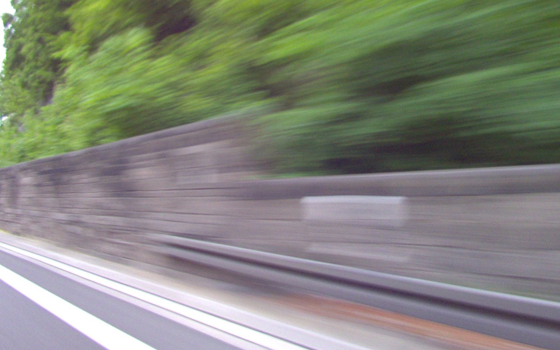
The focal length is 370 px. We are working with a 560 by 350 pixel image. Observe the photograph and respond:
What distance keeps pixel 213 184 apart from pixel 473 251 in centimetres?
348

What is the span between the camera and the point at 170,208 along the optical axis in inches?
245

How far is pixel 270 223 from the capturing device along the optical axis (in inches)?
192

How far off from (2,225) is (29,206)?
4.00 metres

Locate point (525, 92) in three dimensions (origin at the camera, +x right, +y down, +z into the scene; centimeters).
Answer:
(342, -112, 527)

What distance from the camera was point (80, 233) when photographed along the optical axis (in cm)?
876

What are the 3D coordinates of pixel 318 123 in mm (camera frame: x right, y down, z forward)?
(664, -847, 6327)

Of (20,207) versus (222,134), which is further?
(20,207)

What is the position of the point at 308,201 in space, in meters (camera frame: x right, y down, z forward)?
(0.36, 0.33, 4.67)

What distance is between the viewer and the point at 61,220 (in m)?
9.78

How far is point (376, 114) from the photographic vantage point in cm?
592

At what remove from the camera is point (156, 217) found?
6.47 meters

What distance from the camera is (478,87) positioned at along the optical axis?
17.4ft

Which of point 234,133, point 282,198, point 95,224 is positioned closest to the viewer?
point 282,198

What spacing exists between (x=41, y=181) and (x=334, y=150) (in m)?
9.47

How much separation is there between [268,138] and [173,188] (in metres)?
1.94

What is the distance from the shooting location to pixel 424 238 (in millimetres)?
3972

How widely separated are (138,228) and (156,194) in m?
0.86

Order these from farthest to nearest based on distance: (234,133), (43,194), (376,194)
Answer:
1. (43,194)
2. (234,133)
3. (376,194)

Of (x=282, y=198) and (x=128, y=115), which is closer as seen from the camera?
(x=282, y=198)

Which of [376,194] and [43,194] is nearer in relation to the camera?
[376,194]

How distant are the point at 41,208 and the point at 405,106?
10693mm

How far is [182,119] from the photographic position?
1146 centimetres
